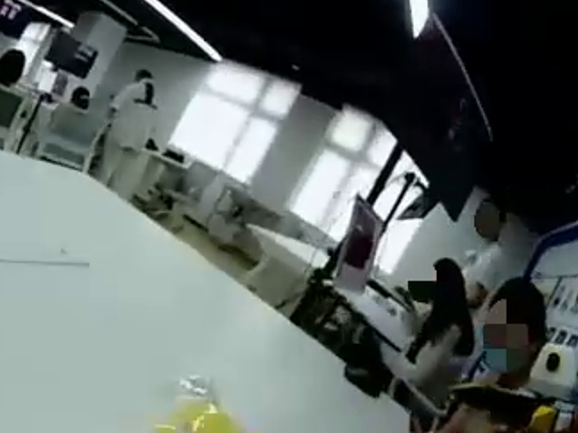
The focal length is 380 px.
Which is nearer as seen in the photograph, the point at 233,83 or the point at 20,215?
the point at 20,215

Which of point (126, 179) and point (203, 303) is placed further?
point (126, 179)

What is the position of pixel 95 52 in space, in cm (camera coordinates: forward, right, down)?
(322.3, -180.5, -173.8)

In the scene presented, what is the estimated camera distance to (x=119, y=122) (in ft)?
10.845

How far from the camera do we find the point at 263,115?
5.401 m

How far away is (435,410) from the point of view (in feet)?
4.759

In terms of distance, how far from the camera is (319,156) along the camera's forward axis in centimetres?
510.2

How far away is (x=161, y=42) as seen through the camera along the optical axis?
591.4 cm

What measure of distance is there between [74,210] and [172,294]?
1.003 ft

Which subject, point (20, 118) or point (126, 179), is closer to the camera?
point (20, 118)

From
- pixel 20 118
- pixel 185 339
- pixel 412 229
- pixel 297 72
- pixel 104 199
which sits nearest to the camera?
pixel 185 339

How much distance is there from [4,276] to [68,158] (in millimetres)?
2908

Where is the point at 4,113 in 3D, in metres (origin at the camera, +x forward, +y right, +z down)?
(1.842, -1.720, -0.737)

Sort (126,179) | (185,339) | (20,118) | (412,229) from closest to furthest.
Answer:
(185,339) → (20,118) → (126,179) → (412,229)

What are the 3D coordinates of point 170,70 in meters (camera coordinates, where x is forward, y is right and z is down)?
(5.872, -1.837, -2.519)

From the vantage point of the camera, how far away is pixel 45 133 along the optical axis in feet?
8.288

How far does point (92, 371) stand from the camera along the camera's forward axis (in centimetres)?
29.5

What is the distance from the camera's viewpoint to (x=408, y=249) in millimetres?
4521

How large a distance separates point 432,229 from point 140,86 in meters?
3.660

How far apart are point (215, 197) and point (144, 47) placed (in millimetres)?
3331

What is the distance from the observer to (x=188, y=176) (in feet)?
16.314

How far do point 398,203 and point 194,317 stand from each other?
5.207 feet

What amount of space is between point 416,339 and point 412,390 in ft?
0.829
